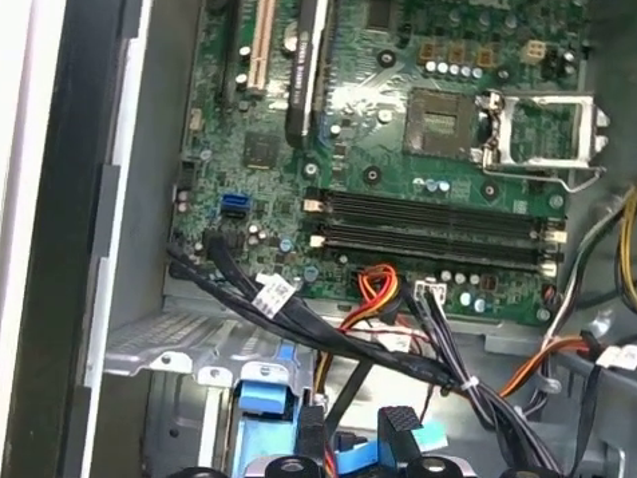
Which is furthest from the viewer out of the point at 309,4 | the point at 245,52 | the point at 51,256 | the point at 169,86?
the point at 245,52

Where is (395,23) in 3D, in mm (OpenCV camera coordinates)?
(49, -137, 333)

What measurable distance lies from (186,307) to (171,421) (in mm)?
74

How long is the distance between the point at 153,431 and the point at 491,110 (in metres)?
0.296

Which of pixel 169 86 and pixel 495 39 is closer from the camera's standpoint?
pixel 169 86

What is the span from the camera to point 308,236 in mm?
331

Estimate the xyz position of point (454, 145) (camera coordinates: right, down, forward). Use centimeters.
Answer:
(8.5, -5.9, 33.2)

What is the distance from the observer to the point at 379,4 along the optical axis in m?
0.333

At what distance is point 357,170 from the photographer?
1.091 ft

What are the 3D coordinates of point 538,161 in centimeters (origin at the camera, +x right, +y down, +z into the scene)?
(13.3, -4.7, 31.8)

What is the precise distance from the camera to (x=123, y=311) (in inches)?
10.52

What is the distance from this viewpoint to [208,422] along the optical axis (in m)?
0.195

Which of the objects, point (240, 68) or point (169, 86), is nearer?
point (169, 86)

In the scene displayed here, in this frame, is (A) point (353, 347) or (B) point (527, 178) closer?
(A) point (353, 347)

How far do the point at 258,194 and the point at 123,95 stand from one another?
0.154 m

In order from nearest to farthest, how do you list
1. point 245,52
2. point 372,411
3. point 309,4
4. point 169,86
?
point 309,4 → point 169,86 → point 245,52 → point 372,411

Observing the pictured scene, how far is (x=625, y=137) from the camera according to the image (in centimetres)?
28.9

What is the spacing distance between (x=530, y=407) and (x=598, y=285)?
0.313 ft

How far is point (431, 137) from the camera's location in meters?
0.331

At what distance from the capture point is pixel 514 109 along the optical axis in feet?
1.092

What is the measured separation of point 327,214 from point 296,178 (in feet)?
0.099

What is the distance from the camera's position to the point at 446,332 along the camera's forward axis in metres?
0.284

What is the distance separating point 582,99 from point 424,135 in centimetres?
9.4
